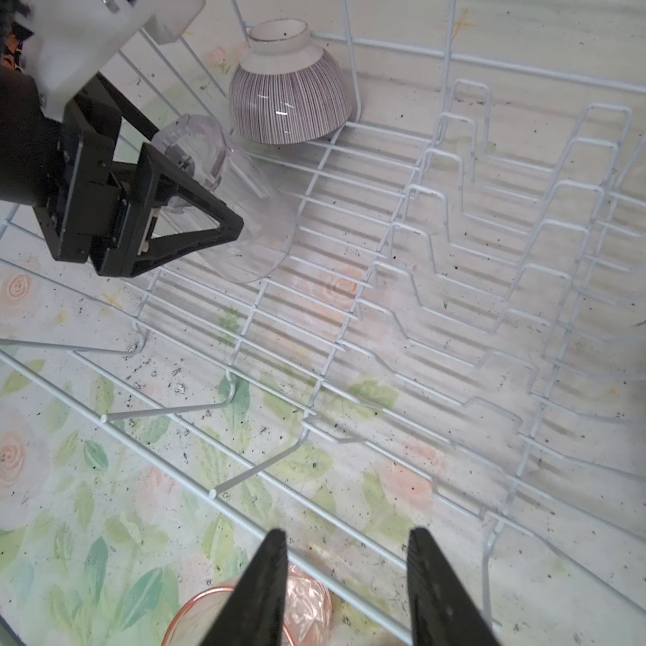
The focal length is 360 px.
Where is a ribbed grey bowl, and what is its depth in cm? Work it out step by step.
Location: (286, 109)
Edge pixels: (231, 110), (344, 91)
Span in the image = √((344 - 231)² + (110 - 91)²) = 115 px
Physical span ≈ 9.6 cm
Distance from the camera = focal length × physical span / span in the image = 360 × 9.6 / 115 = 30.1 cm
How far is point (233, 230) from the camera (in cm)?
23.9
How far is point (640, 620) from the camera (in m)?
0.22
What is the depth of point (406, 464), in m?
0.26
